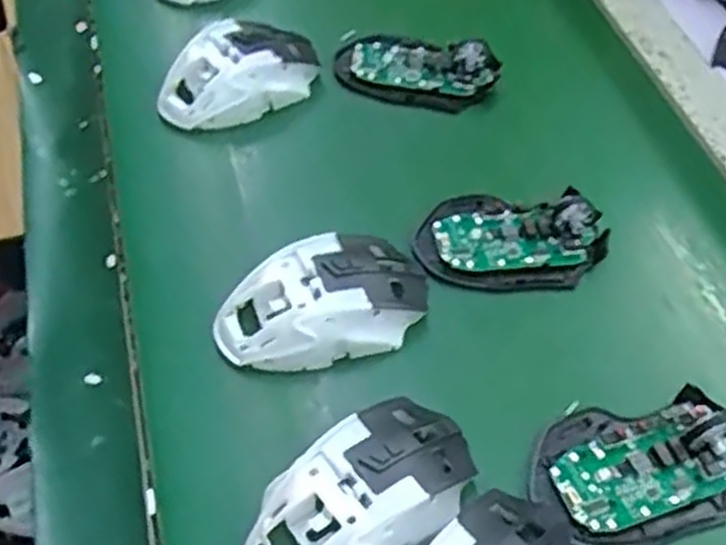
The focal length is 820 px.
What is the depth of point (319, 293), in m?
0.432
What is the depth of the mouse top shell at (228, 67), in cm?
56.8
